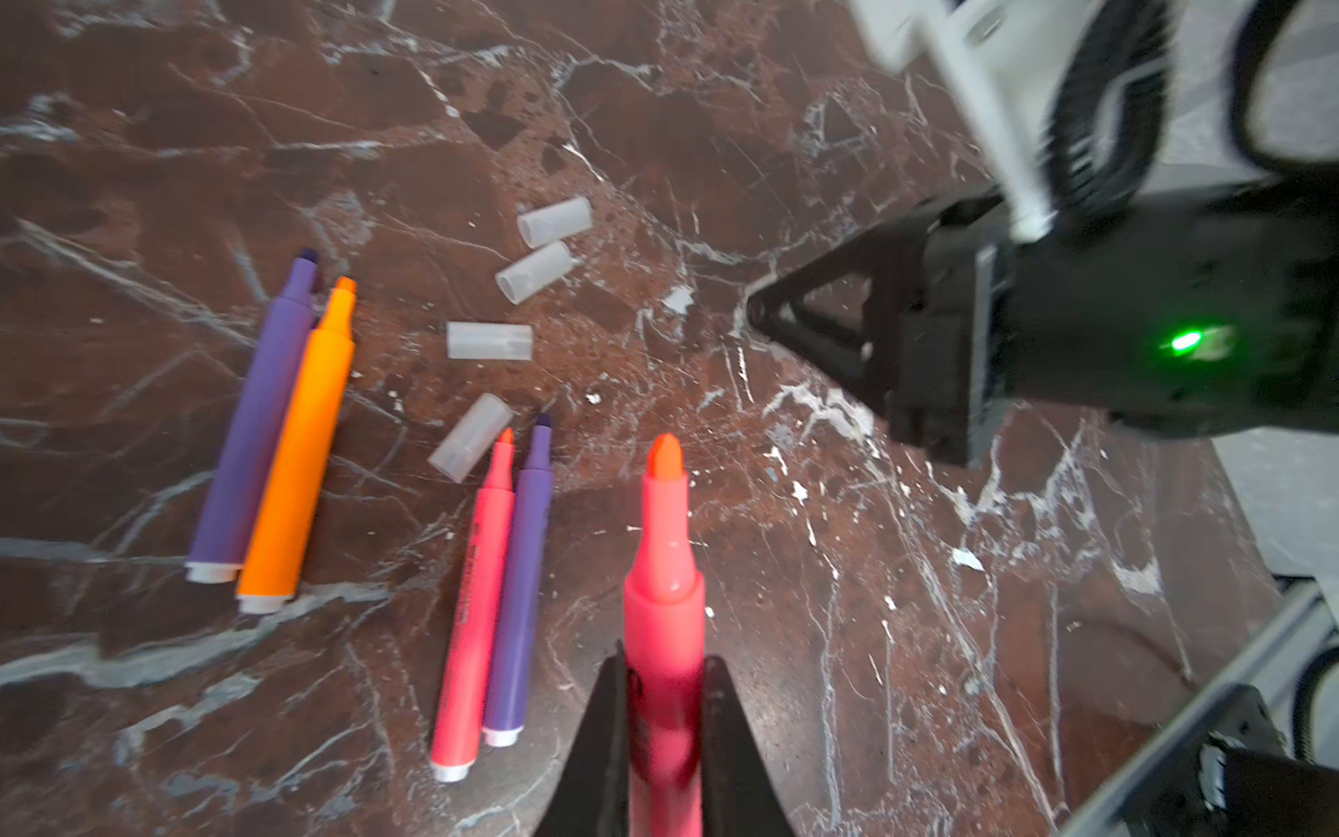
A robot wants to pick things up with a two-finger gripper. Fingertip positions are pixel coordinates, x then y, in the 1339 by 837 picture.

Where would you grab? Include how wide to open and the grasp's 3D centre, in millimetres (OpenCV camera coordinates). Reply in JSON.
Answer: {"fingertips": [[208, 414], [368, 432]], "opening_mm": 52, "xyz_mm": [-147, 3, 183]}

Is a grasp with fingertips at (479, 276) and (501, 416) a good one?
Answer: No

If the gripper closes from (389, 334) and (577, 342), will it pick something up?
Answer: Yes

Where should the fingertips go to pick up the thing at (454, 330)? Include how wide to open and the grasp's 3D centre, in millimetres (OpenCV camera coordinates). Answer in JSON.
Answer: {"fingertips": [[399, 332], [570, 359]], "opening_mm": 76, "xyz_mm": [-83, -31, 220]}

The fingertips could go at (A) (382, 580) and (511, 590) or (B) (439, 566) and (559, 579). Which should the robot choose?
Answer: B

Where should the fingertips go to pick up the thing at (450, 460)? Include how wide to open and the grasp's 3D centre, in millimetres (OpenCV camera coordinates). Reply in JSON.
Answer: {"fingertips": [[434, 568], [566, 565]], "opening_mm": 53, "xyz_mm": [-69, 59, 199]}

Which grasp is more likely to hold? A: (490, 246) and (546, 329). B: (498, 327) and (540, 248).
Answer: A

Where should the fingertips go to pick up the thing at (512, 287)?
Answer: [[479, 303], [584, 257]]

